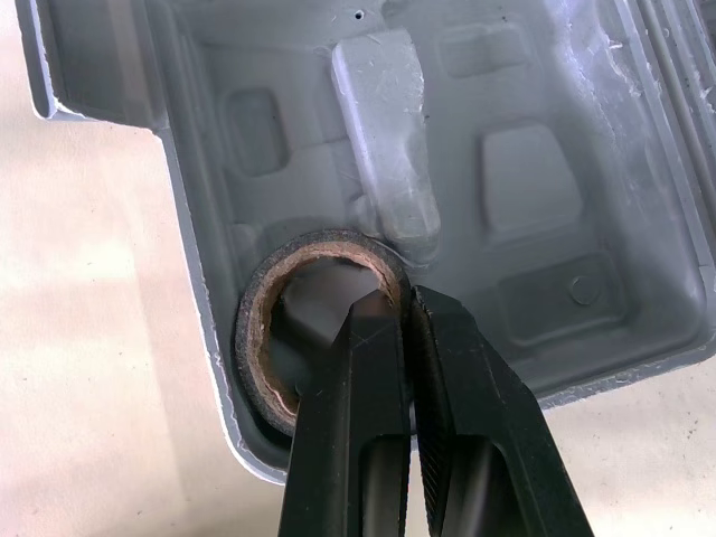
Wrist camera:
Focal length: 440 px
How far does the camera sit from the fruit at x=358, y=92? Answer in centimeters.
Not in the image.
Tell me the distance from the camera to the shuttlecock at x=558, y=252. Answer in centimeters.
Can't see any shuttlecock.
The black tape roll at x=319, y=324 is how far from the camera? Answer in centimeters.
10.2 centimeters.
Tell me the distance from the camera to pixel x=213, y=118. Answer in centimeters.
10.6 centimeters.
